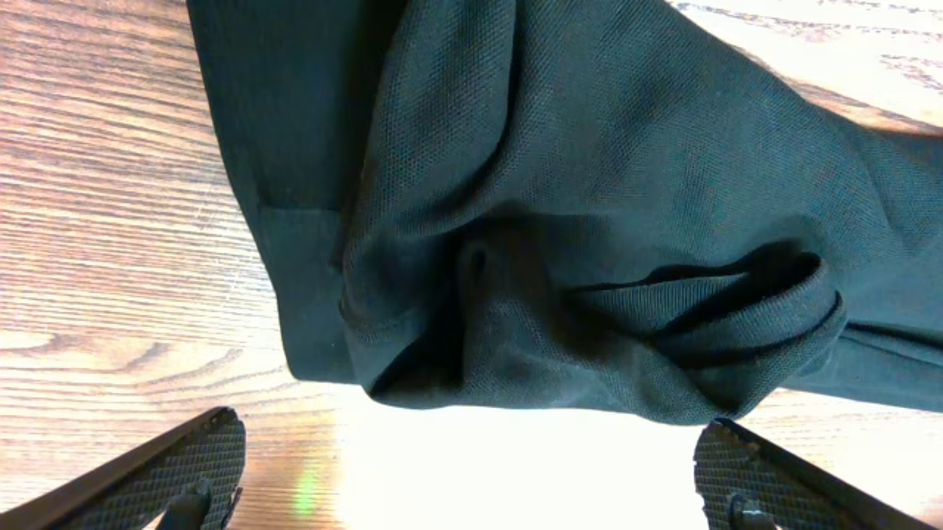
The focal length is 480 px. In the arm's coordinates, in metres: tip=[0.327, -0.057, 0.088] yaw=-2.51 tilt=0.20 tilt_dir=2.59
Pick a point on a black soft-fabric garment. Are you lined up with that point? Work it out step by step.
Black soft-fabric garment: at (591, 252)
Going straight down, the gripper lands at: (450, 198)
Gap right in the picture ≈ 0.049 m
Gap up in the picture ≈ -0.013 m
Picture right, in the arm's axes = (cos(yaw), sin(yaw)) = (cos(-2.51), sin(-2.51)) = (-0.807, -0.590)
Picture up, in the arm's axes = (-sin(yaw), cos(yaw)) = (0.590, -0.807)
Move = gap right · picture right + gap up · picture up = 0.049 · (-0.807, -0.590) + (-0.013) · (0.590, -0.807) = (-0.047, -0.018) m
Target = tip + move = (0.327, -0.057) + (-0.047, -0.018) = (0.280, -0.075) m
Length of the move = √((-0.047)² + (-0.018)²) = 0.050 m
Lined up (within 0.02 m)? 0.050 ≥ 0.02, so no
